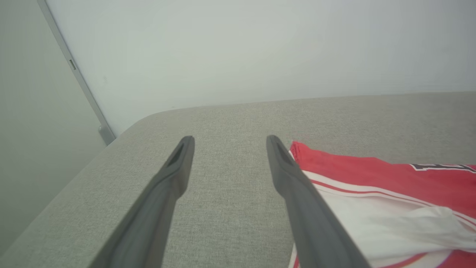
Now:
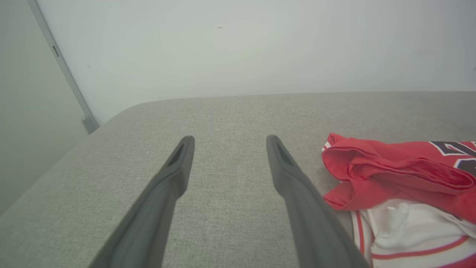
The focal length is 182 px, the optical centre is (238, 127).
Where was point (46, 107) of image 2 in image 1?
[65, 119]
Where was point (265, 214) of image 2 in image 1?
[290, 234]
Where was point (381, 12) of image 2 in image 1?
[399, 11]
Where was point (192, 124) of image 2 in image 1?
[207, 134]
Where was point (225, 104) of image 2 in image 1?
[239, 113]
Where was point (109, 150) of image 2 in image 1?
[126, 163]
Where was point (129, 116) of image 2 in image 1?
[144, 127]
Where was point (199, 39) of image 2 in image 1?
[210, 47]
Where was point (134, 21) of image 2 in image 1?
[147, 32]
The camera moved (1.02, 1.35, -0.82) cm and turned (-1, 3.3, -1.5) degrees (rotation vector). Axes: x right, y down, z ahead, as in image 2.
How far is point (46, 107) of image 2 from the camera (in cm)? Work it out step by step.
Match in image 1: (65, 119)
Lens distortion: too large to triangulate
Depth by eye ≈ 62.9 cm
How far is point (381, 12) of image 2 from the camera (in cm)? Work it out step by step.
Match in image 1: (399, 11)
Lens distortion: too large to triangulate
Depth by eye ≈ 51.6 cm
